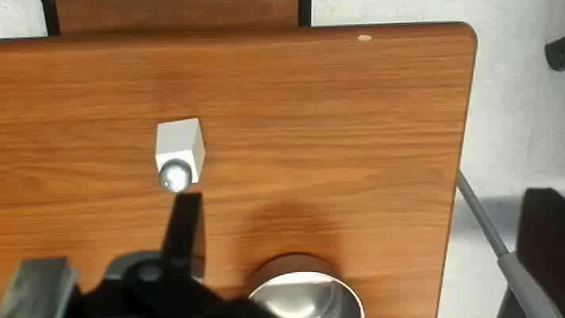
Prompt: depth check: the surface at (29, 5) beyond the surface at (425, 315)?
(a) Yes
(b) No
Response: a

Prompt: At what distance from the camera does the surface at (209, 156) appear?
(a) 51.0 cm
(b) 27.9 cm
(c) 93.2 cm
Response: a

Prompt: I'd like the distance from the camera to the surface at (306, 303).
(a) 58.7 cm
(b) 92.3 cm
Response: a

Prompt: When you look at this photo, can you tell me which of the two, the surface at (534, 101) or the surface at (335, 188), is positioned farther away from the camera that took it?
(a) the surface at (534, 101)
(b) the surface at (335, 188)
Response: a

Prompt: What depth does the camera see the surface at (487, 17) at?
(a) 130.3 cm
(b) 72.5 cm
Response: a

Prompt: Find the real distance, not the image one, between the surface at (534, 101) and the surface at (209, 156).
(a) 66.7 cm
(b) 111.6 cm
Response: b

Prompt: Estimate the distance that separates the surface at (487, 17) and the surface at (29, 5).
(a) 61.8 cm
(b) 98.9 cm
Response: b

